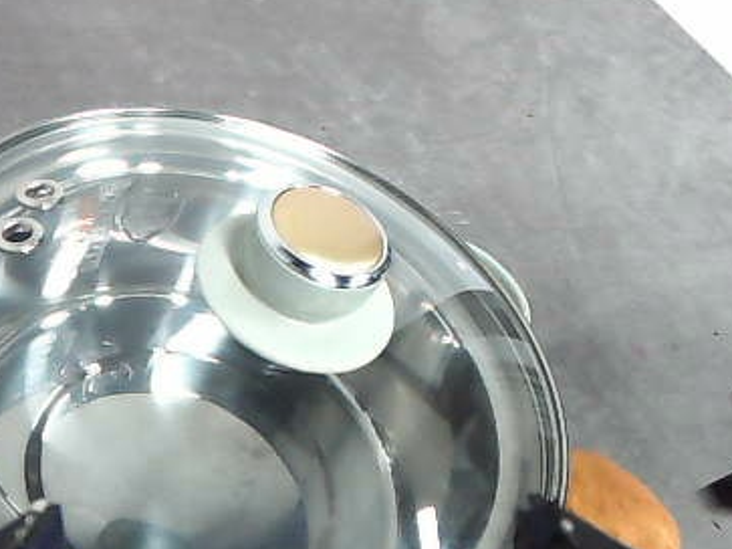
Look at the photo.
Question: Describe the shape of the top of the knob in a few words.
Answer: Round and flat, like a disc.

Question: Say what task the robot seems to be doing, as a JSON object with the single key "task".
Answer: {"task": "handling a pot and its glass lid"}

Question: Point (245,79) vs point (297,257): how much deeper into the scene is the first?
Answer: About 400 mm further away.

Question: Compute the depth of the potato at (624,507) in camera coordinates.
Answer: Close to 453 mm.

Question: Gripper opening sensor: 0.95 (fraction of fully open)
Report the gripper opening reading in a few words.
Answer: 0.95 of fully open

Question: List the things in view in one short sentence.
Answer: There is a pot with a clear glass lid that has a pale green knob, an orange-brown object partly hidden beside it, and dark gripper tips on a grey surface.

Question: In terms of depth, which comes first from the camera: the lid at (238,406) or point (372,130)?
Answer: That's the lid at (238,406).

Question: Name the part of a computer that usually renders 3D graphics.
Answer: The graphics card (GPU)

